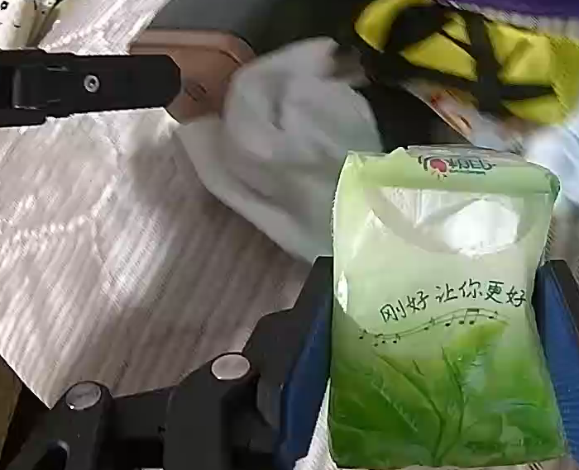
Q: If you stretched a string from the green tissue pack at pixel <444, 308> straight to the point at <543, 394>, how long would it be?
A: 3.0 centimetres
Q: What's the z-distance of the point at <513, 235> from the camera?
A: 10.6 centimetres
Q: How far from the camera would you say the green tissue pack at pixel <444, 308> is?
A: 10.5 centimetres
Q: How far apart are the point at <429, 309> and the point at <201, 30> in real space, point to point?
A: 16.6 centimetres
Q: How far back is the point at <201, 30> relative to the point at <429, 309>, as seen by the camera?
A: 10.8 centimetres
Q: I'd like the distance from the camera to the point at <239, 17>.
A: 20.8 centimetres
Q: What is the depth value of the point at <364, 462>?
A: 10.7 centimetres
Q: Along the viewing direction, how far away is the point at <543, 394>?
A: 9.8 centimetres
